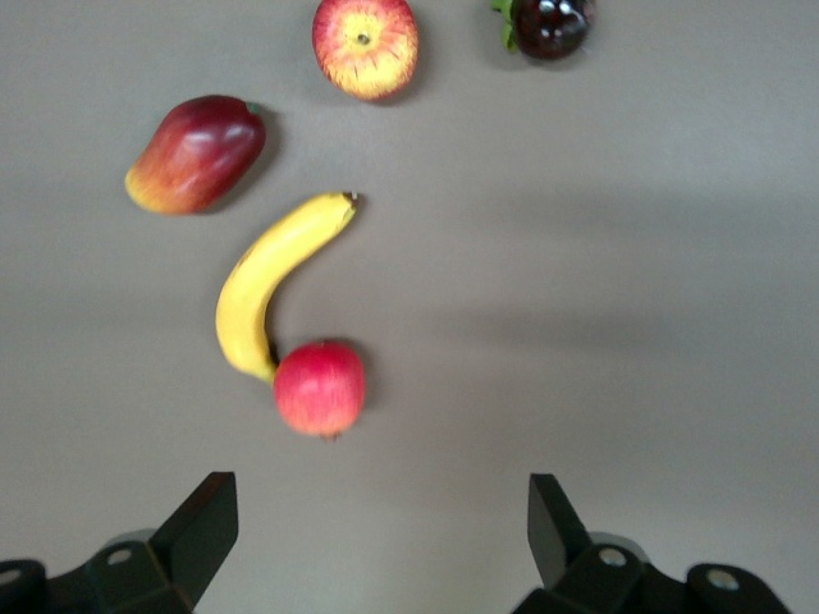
**Question:** How much jaw opening does the red pomegranate require?
**Answer:** 7.6 cm

**Question:** Is it the yellow banana or the dark purple round fruit that's farther from the camera?
**Answer:** The yellow banana

**Question:** Estimate the distance between the camera and the red pomegranate.
**Answer:** 39.8 cm

